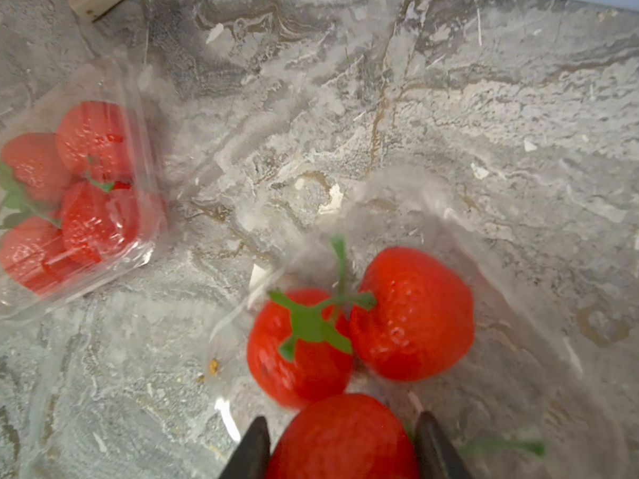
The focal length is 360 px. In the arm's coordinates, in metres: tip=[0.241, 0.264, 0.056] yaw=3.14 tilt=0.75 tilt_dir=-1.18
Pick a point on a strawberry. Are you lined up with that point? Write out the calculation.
Strawberry: pixel (342, 470)
Going straight down, the gripper lands at: (347, 436)
Error right in the image: about 0.004 m
Error up in the image: about -0.002 m
Image right, in the arm's axes = (cos(yaw), sin(yaw)) = (cos(3.14), sin(3.14)) = (-1.000, 0.002)
Image up, in the arm's axes = (-sin(yaw), cos(yaw)) = (-0.002, -1.000)
Move = error right * image right + error up * image up = 0.004 * (-1.000, 0.002) + (-0.002) * (-0.002, -1.000) = (-0.004, 0.002) m
New position = tip + move = (0.241, 0.264) + (-0.004, 0.002) = (0.237, 0.266) m
Length of the move = sqrt((-0.004)^2 + 0.002^2) = 0.004 m
Lined up (within 0.02 m)? 0.004 < 0.02, so yes
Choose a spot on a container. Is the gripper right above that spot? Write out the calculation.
Container: pixel (512, 390)
Going straight down, the gripper lands at: (347, 436)
Error right in the image: about 0.045 m
Error up in the image: about 0.006 m
Image right, in the arm's axes = (cos(yaw), sin(yaw)) = (cos(3.14), sin(3.14)) = (-1.000, 0.002)
Image up, in the arm's axes = (-sin(yaw), cos(yaw)) = (-0.002, -1.000)
Move = error right * image right + error up * image up = 0.045 * (-1.000, 0.002) + 0.006 * (-0.002, -1.000) = (-0.045, -0.006) m
New position = tip + move = (0.241, 0.264) + (-0.045, -0.006) = (0.196, 0.258) m
Length of the move = sqrt((-0.045)^2 + (-0.006)^2) = 0.045 m
Lined up (within 0.02 m)? 0.045 >= 0.02, so no
